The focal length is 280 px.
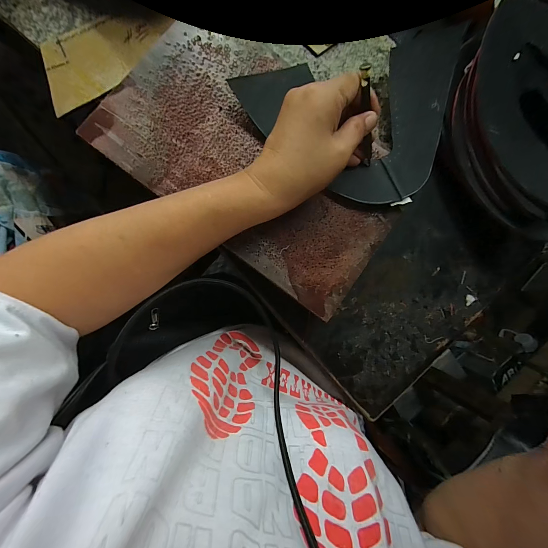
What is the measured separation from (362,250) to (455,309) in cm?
14.9

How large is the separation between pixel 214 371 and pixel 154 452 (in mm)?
94

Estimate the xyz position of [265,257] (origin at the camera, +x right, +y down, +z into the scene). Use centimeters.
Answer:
(-0.8, -1.6, 26.0)

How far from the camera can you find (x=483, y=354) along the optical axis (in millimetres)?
812

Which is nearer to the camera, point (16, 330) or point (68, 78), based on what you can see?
point (16, 330)

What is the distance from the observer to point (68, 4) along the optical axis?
266mm

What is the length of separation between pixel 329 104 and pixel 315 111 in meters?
0.012

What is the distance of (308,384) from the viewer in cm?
31.9

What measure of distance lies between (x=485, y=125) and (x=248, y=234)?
0.279 meters

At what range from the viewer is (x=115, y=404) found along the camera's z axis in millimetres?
179

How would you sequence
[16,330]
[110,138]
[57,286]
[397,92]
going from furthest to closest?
[397,92] > [110,138] > [57,286] > [16,330]

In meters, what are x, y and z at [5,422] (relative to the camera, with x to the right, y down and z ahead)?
(-0.131, 0.072, 0.135)

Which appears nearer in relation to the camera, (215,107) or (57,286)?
(57,286)

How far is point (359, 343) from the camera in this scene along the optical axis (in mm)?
307

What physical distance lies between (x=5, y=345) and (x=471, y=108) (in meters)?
0.445

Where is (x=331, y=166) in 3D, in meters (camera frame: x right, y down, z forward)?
(0.043, -0.081, 0.210)

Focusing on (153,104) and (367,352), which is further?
(367,352)

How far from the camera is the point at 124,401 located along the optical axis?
182 mm

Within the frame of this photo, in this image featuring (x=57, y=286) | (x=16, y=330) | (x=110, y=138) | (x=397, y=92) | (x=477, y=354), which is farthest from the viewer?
(x=477, y=354)

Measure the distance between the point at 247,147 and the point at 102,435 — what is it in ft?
0.809

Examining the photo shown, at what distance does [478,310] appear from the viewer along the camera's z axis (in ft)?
1.075

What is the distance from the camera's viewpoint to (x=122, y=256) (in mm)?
197

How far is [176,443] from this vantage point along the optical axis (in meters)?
0.160
